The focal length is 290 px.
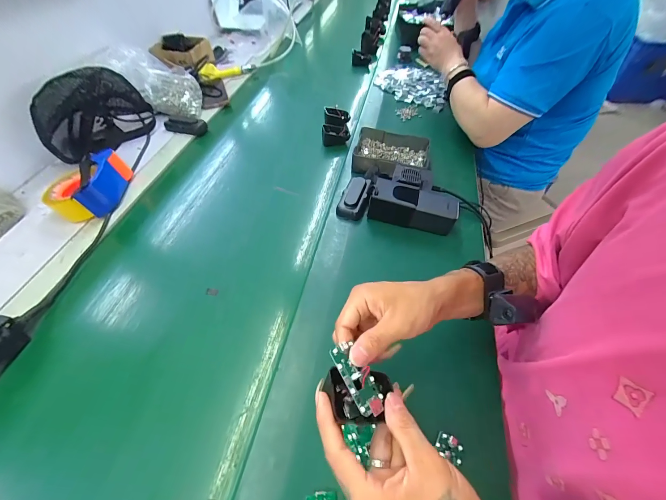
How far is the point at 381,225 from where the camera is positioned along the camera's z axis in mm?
555

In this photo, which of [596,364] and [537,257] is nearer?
[596,364]

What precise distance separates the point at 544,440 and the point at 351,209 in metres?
0.413

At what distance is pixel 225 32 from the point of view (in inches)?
47.80

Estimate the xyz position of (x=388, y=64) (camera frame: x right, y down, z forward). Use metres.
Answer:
(0.216, -0.727, 1.120)

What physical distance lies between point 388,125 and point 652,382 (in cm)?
73.4

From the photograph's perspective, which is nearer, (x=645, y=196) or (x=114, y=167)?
(x=645, y=196)

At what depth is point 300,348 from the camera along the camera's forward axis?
411 mm

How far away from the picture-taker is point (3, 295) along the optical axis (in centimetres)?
47.1

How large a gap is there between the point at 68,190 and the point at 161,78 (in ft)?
1.368

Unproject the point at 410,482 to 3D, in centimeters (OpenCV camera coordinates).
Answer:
(5.3, 15.9, 19.5)

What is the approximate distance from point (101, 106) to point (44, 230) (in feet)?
1.251

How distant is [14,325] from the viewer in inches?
16.05

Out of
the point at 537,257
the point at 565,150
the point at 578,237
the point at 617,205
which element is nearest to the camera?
the point at 617,205

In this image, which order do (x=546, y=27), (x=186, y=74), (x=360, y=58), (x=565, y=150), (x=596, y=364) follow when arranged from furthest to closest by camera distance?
(x=360, y=58)
(x=186, y=74)
(x=565, y=150)
(x=546, y=27)
(x=596, y=364)

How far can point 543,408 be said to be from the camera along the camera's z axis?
0.282 m

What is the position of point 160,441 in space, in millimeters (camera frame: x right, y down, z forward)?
(-376, 418, 623)

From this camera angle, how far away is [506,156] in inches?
28.57

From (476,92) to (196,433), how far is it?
1.010 meters

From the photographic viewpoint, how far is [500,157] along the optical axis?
73.3 centimetres

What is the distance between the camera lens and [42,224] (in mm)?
569

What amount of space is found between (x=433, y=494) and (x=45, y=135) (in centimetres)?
90.8

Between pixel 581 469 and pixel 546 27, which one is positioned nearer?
pixel 581 469
